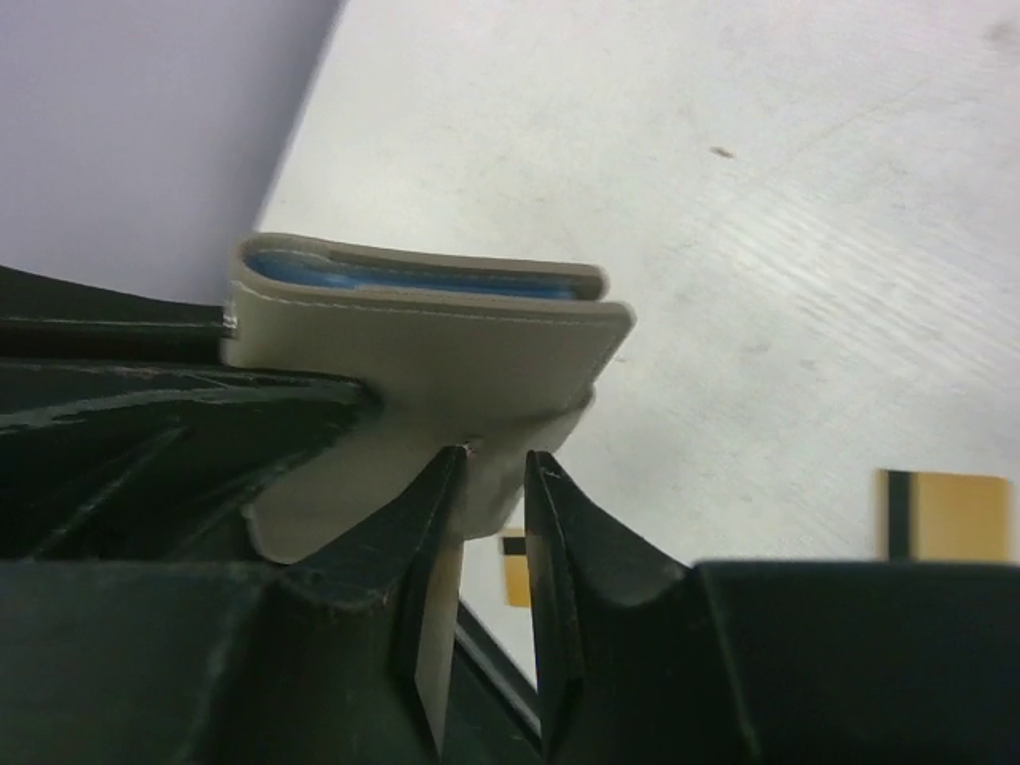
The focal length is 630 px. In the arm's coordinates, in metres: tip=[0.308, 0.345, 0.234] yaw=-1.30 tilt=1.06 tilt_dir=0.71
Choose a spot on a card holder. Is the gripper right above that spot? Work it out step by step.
Card holder: pixel (483, 351)
Spot straight below the gripper: (519, 456)
Offset right in the image ≈ 0.012 m (as if seen from straight overhead; perspective puts the point's pixel left of the landing spot)
Offset up in the image ≈ 0.024 m
Image right, in the arm's axes = (cos(yaw), sin(yaw)) = (cos(-1.30), sin(-1.30)) = (0.267, -0.964)
Image up, in the arm's axes = (-sin(yaw), cos(yaw)) = (0.964, 0.267)
Move = offset right * image right + offset up * image up = 0.012 * (0.267, -0.964) + 0.024 * (0.964, 0.267) = (0.026, -0.005) m
New position = tip + move = (0.308, 0.345) + (0.026, -0.005) = (0.334, 0.340) m
Length of the move = sqrt(0.026^2 + (-0.005)^2) = 0.026 m
Lined up (within 0.02 m)? 0.026 >= 0.02, so no
